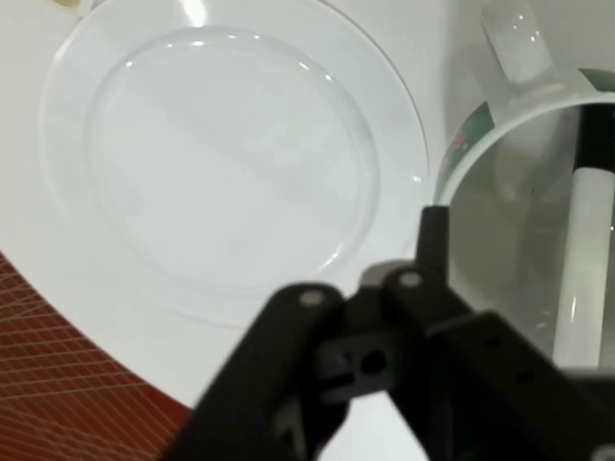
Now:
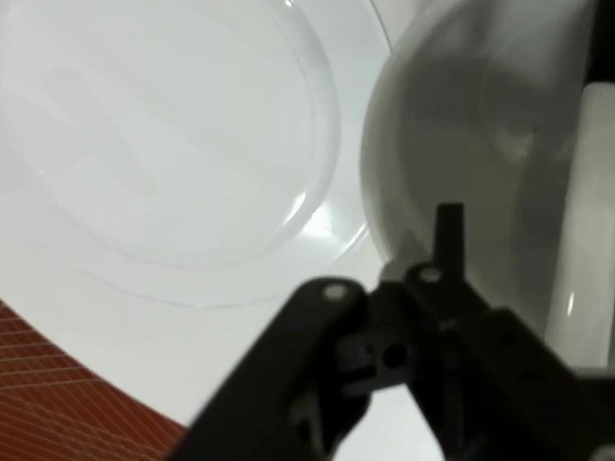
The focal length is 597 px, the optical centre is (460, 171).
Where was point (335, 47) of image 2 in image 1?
[379, 126]
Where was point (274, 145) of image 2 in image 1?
[325, 200]
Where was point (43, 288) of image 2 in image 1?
[114, 315]
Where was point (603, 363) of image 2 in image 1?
[594, 365]
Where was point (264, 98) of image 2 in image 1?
[319, 164]
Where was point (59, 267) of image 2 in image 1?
[130, 297]
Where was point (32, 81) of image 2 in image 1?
[125, 148]
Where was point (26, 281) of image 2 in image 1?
[100, 309]
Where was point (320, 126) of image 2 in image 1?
[363, 186]
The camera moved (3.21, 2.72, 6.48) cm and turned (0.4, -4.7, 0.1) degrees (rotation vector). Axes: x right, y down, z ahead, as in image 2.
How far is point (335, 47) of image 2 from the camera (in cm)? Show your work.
Match in image 1: (379, 126)
Lens distortion: small
Corrected for the turn = (379, 126) rotated by (-0.4, 4.7, -0.1) degrees = (428, 131)
Shift in x = 428 − 335 = 93 px
Pixels from centre = 428 − 460 = -32 px
Depth = (focal length × move right − pixels from centre × move ahead) / shift = (597 × 3.21 − (-32) × 6.48) / 93 = (1916.37 − (-207.36)) / 93 = 2123.73 / 93 = 22.8 cm
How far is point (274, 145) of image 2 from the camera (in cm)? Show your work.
Match in image 1: (325, 200)
Lens distortion: small
Corrected for the turn = (325, 200) rotated by (-0.4, 4.7, -0.1) degrees = (376, 204)
Shift in x = 376 − 274 = 102 px
Pixels from centre = 376 − 460 = -84 px
Depth = (focal length × move right − pixels from centre × move ahead) / shift = (597 × 3.21 − (-84) × 6.48) / 102 = (1916.37 − (-544.32)) / 102 = 2460.69 / 102 = 24.1 cm
